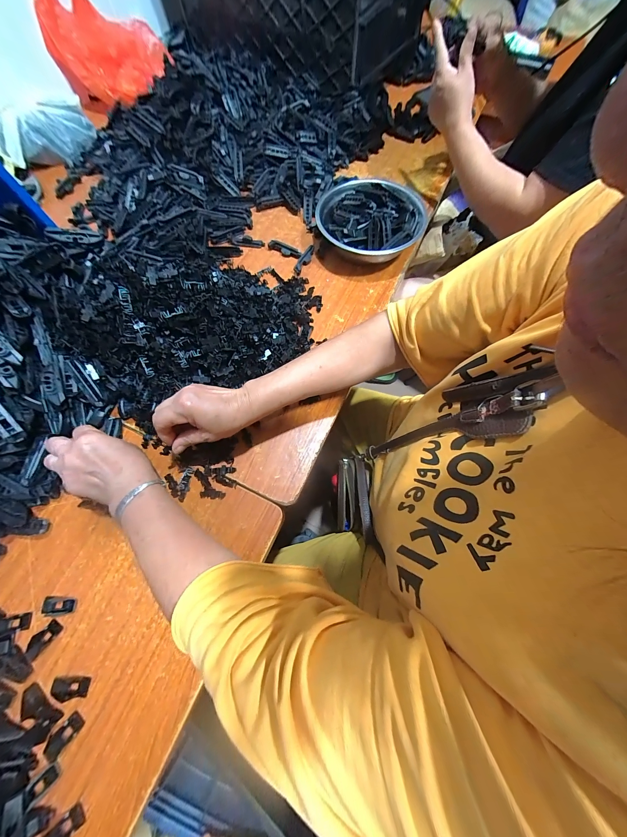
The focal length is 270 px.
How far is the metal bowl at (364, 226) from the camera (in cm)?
53.1
